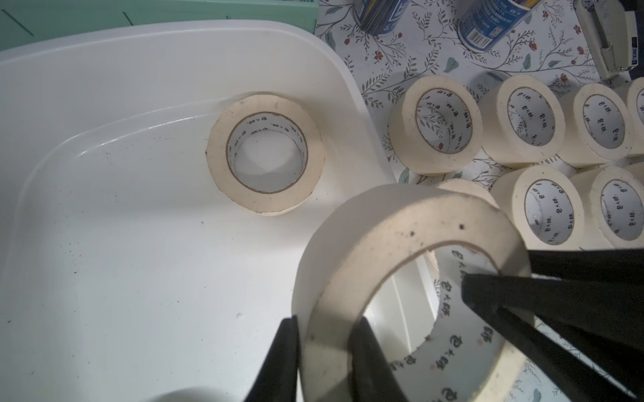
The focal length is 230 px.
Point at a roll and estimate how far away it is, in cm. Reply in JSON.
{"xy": [434, 119], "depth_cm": 31.7}
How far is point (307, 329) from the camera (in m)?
0.07
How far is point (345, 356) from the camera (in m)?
0.07
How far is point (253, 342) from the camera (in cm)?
23.1
